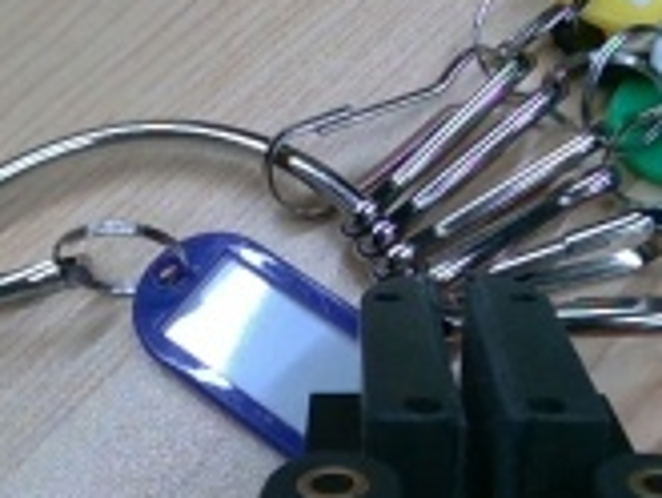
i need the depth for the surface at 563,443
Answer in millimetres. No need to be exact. 71
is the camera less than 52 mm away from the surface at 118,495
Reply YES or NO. NO.
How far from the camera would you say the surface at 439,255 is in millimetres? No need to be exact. 109
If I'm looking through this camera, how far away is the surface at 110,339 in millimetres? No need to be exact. 122
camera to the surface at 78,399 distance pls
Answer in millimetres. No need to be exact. 118
